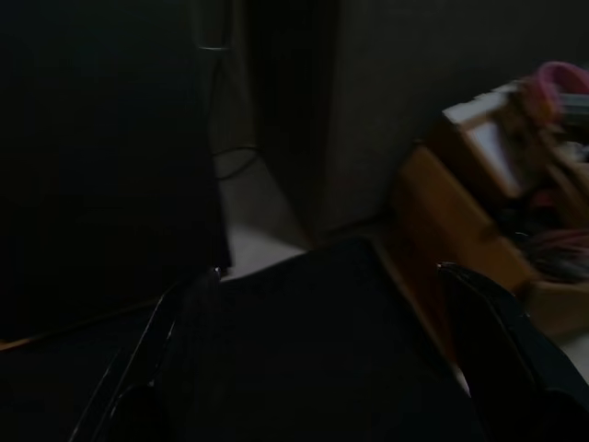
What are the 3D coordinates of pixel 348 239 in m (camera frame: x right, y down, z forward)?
(0.109, 0.052, 0.785)

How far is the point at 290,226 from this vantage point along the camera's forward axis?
2.615ft

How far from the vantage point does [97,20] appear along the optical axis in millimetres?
338

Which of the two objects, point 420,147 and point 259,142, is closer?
point 420,147

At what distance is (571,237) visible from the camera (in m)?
0.435

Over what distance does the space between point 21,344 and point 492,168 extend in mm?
760

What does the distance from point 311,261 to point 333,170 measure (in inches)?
9.19

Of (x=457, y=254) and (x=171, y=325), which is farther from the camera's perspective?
(x=457, y=254)

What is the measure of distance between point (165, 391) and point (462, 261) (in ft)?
1.623

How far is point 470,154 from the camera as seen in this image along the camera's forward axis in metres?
0.497

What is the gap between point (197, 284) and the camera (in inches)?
3.91

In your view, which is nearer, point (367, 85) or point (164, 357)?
point (164, 357)

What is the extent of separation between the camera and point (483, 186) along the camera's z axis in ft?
1.627

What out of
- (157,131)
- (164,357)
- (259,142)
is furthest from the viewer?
(259,142)

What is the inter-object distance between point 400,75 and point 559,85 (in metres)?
0.189

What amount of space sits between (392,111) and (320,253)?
1.085ft

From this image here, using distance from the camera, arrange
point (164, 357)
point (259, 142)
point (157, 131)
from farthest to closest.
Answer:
point (259, 142) → point (157, 131) → point (164, 357)

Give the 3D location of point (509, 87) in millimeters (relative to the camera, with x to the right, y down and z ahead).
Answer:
(313, -189, 546)

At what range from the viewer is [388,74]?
495 mm

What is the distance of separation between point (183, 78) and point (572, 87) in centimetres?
45.6

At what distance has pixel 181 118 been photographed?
42.8cm

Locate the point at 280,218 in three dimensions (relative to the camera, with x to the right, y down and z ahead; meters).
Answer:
(-0.035, 0.007, 0.807)

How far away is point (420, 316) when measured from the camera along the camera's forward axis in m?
0.646
